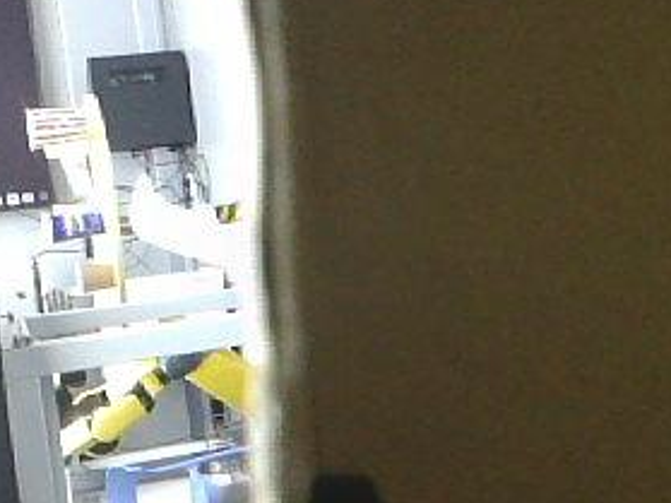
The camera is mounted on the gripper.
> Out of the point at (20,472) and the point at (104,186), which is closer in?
point at (20,472)
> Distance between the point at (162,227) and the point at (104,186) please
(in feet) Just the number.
5.3
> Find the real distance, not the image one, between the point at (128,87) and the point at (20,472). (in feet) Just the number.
11.0
